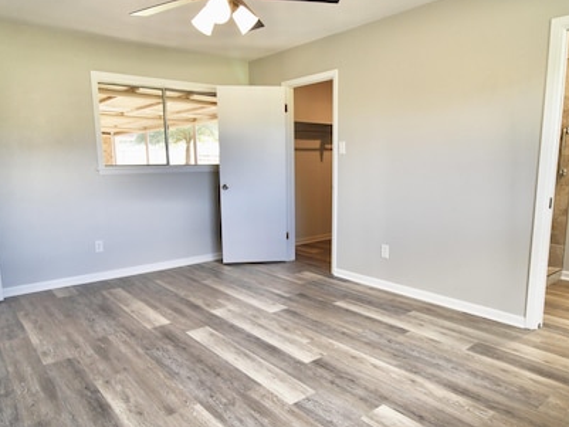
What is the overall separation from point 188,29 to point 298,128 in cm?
235

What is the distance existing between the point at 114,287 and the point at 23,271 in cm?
83

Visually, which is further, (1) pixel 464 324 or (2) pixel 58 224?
(2) pixel 58 224

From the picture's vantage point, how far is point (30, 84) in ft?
12.8

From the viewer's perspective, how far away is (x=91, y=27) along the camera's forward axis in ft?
12.8

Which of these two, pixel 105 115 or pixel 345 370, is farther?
pixel 105 115

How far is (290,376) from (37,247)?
3.01 meters

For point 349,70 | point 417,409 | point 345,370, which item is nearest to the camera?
point 417,409

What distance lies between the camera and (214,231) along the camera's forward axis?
518 centimetres

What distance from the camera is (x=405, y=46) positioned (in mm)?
3552

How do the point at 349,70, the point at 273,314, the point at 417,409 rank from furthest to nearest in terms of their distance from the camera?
1. the point at 349,70
2. the point at 273,314
3. the point at 417,409

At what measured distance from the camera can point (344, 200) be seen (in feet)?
13.9

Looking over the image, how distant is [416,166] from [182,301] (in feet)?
7.82

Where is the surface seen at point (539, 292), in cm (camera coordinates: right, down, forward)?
(183, 57, 288)

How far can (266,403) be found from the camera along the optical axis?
6.77ft

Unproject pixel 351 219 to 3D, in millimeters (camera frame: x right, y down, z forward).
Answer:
(685, 68, 4199)

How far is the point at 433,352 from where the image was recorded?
2.58m

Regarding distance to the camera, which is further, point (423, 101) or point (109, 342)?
point (423, 101)

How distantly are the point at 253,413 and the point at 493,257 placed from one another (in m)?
2.18

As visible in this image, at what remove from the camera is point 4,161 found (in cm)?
379

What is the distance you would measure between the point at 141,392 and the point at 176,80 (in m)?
3.63

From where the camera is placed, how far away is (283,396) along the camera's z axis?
2124 millimetres

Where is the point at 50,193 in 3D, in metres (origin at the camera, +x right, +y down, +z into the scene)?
(-2.29, -0.18, 4.04)
